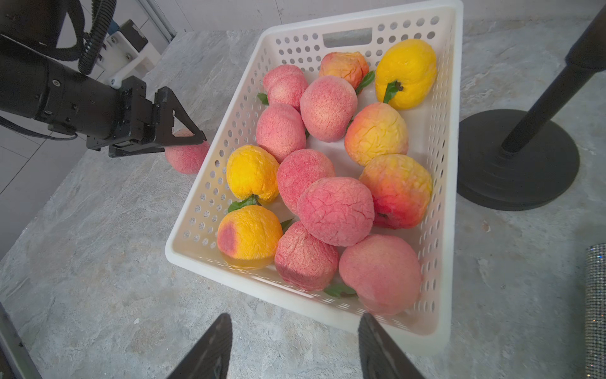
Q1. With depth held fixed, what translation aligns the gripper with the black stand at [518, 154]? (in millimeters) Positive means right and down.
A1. (229, -30)

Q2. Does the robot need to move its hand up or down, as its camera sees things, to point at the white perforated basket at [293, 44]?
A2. up

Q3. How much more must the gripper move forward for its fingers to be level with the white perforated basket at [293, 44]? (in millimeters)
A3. 325

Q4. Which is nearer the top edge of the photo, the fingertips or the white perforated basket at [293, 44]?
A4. the white perforated basket at [293, 44]

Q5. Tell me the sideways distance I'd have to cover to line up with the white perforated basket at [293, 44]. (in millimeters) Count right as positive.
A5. -4

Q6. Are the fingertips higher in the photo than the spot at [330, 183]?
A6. no

